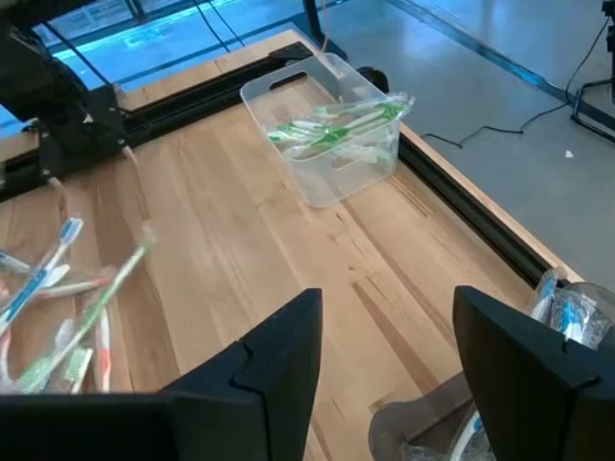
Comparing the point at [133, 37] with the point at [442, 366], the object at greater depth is the point at [133, 37].
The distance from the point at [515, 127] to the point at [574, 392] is 1945 millimetres.
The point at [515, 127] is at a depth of 1721 millimetres.
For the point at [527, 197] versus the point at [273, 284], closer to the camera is the point at [273, 284].
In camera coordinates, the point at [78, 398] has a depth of 37 millimetres.
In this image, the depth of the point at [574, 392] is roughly 53 millimetres.
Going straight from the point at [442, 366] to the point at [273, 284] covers 186 millimetres.
